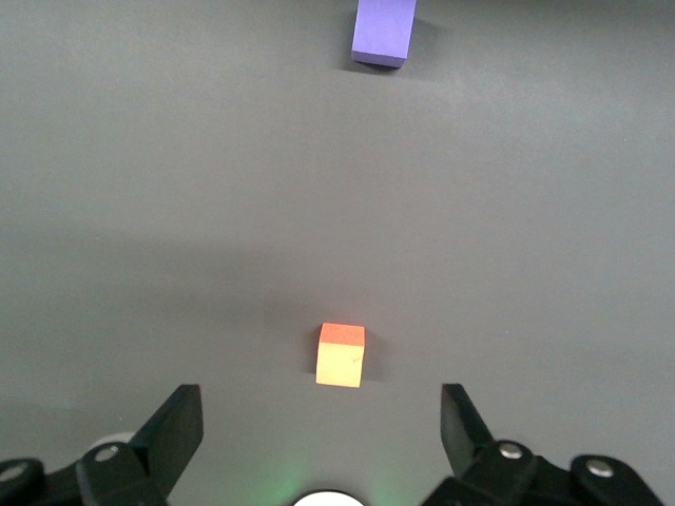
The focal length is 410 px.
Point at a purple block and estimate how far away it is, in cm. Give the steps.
Location: (383, 32)
Edges: (355, 27), (410, 35)
Apparent span = sqrt((410 - 355)^2 + (35 - 27)^2) = 56 px
Real span: about 6.1 cm
Depth = focal length * real span / apparent span = 410 * 6.1 / 56 = 44.7 cm
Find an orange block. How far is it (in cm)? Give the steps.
Location: (342, 355)
Edges: (337, 385), (343, 325)
Apparent span = sqrt((343 - 337)^2 + (385 - 325)^2) = 60 px
Real span: about 8.1 cm
Depth = focal length * real span / apparent span = 410 * 8.1 / 60 = 55.4 cm
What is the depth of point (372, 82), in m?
0.51
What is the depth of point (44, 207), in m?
0.56
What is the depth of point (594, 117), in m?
0.50
